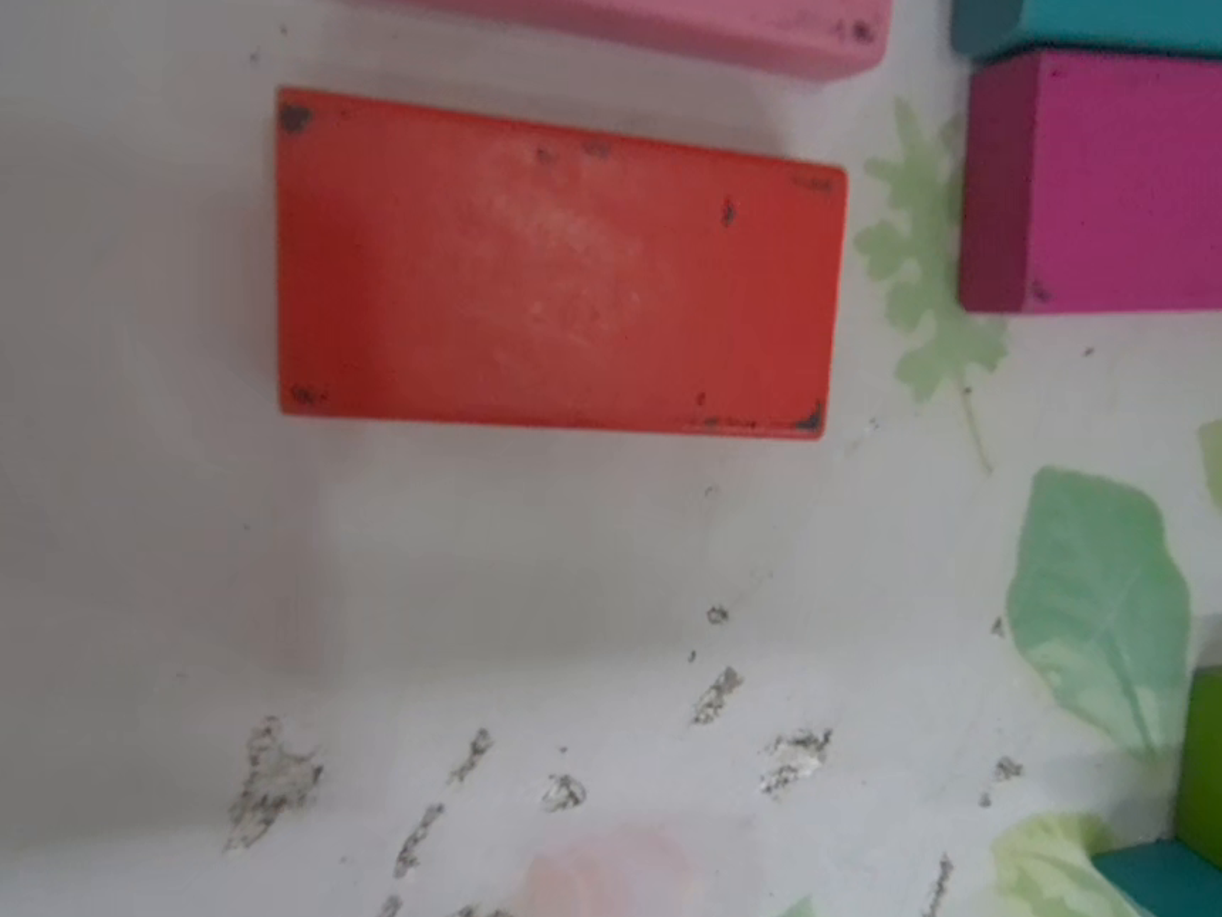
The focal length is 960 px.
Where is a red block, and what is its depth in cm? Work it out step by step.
Location: (523, 275)
Edge pixels: (278, 249), (836, 308)
Span in pixels = sqrt((836 - 278)^2 + (308 - 249)^2) = 561 px
Physical span: about 6.0 cm
Distance = focal length * physical span / span in pixels = 960 * 6.0 / 561 = 10.3 cm
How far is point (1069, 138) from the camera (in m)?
0.116
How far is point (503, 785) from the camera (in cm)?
12.8
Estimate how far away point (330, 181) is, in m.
0.093
